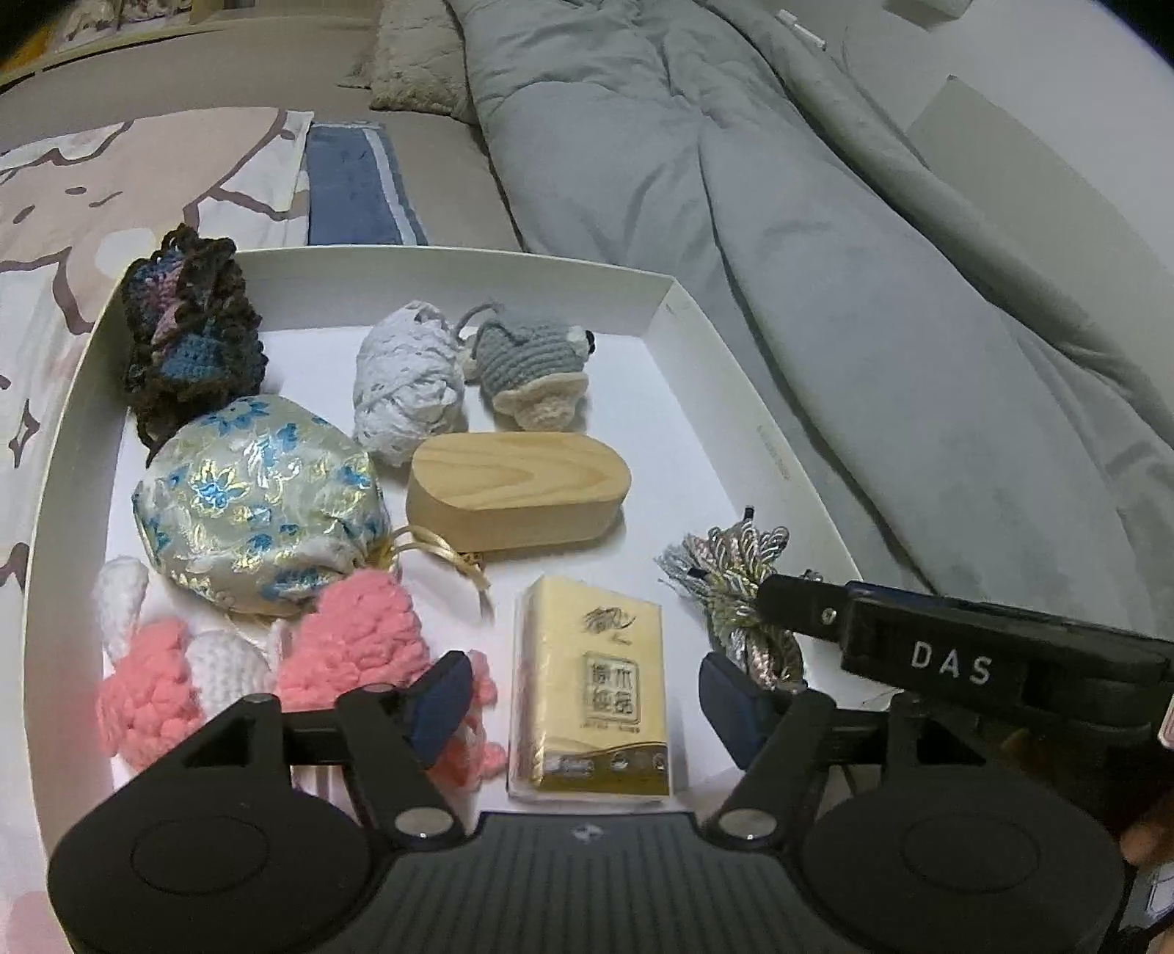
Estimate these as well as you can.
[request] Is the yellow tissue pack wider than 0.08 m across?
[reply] No.
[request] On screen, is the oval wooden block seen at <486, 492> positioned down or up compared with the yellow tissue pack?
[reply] Up.
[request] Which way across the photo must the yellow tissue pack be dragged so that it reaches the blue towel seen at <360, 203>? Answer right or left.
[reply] Left.
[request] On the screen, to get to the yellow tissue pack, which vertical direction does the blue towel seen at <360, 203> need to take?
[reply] Down.
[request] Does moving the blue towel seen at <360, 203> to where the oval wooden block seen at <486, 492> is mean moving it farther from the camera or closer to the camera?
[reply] Closer.
